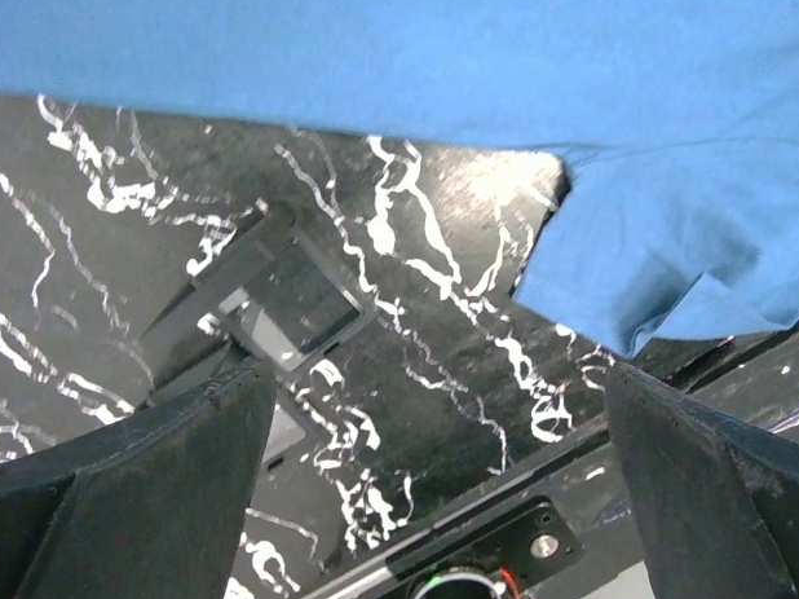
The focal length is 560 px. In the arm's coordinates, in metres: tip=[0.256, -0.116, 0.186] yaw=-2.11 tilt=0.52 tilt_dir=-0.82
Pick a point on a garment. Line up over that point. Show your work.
Garment: at (744, 114)
Going straight down, the gripper lands at: (391, 226)
Gap right in the image ≈ 0.187 m
Gap up in the image ≈ 0.059 m
Image right, in the arm's axes = (cos(yaw), sin(yaw)) = (cos(-2.11), sin(-2.11)) = (-0.513, -0.858)
Image up, in the arm's axes = (-sin(yaw), cos(yaw)) = (0.858, -0.513)
Move = gap right * image right + gap up * image up = 0.187 * (-0.513, -0.858) + 0.059 * (0.858, -0.513) = (-0.045, -0.191) m
Goal = tip + move = (0.256, -0.116) + (-0.045, -0.191) = (0.211, -0.307) m
Length of the move = sqrt((-0.045)^2 + (-0.191)^2) = 0.196 m
Lined up to begin with (within 0.02 m)? 0.196 >= 0.02, so no
